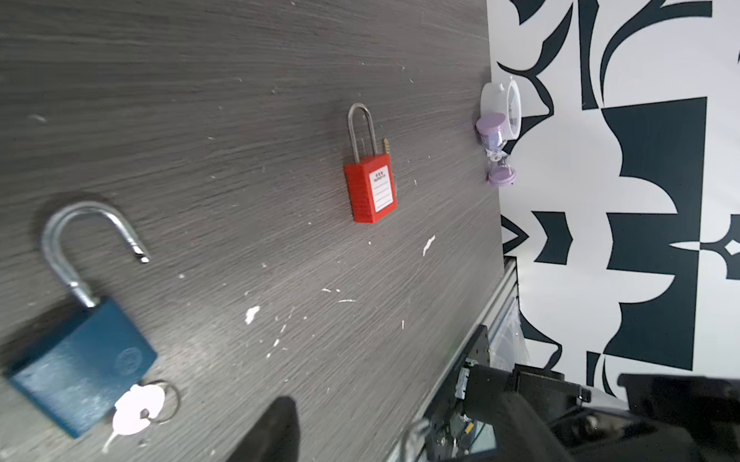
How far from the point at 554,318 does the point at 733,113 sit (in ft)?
1.379

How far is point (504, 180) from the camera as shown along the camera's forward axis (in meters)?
0.564

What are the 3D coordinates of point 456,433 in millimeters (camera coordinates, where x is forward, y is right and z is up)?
(477, 112, -238)

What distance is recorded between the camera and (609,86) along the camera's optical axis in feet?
1.810

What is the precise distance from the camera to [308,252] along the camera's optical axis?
0.873 feet

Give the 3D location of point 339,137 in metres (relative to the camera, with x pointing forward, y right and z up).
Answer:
(0.288, -0.023, 0.069)

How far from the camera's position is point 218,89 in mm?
204

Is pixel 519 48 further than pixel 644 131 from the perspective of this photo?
Yes

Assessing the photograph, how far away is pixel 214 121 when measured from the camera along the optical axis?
0.667 feet

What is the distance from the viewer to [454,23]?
45.9 cm

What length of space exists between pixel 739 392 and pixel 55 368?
22.8cm

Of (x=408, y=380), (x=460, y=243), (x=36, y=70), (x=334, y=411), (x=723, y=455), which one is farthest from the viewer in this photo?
(x=460, y=243)

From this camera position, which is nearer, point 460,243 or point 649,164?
point 460,243

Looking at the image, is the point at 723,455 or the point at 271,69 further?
the point at 271,69

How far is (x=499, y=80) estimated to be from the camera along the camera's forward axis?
2.112 feet

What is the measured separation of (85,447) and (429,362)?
329 millimetres

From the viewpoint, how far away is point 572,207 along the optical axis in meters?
0.636

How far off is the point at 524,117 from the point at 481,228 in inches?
8.79

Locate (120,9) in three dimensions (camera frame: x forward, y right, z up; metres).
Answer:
(0.166, -0.109, 0.092)

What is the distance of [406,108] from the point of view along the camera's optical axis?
370mm

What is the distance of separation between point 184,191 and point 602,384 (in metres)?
0.800

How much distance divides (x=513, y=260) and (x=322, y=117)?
22.40 inches

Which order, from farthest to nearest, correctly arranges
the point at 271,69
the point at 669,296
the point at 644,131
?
the point at 669,296 → the point at 644,131 → the point at 271,69
